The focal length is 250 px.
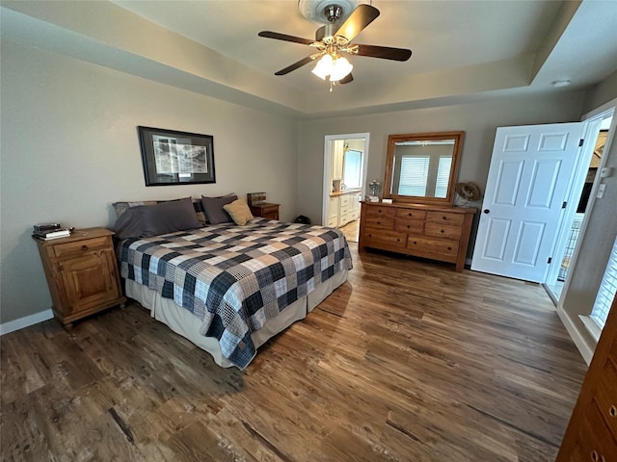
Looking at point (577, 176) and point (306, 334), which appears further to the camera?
point (577, 176)

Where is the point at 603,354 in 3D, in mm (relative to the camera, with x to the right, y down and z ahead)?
(956, 402, 799)

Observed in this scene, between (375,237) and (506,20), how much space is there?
9.37 ft

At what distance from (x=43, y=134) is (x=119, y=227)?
0.97 m

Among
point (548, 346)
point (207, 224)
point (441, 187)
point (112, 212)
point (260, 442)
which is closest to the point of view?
point (260, 442)

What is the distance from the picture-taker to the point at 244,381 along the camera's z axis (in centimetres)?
167

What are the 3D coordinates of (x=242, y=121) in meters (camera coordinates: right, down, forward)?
(-1.04, -1.73, 3.89)

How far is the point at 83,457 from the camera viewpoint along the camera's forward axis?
1.22 m

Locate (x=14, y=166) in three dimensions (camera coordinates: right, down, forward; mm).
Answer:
(-2444, -542, 2051)

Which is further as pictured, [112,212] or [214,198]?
[214,198]

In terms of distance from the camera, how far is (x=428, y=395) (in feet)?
5.23

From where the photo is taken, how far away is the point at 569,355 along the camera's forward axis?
6.40 feet

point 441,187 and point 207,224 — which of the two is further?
point 441,187

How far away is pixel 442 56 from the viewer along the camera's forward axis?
2.77 m

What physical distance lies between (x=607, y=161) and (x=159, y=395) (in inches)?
158

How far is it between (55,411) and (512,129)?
16.3 ft

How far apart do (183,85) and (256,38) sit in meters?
1.09

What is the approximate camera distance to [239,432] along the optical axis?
1.35 m

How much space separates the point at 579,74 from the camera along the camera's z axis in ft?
7.86

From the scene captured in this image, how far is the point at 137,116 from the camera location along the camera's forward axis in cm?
274

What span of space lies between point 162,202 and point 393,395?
2.90 meters

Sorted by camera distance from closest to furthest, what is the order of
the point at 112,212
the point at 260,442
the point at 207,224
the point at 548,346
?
the point at 260,442 < the point at 548,346 < the point at 112,212 < the point at 207,224

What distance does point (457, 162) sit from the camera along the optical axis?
3666 millimetres
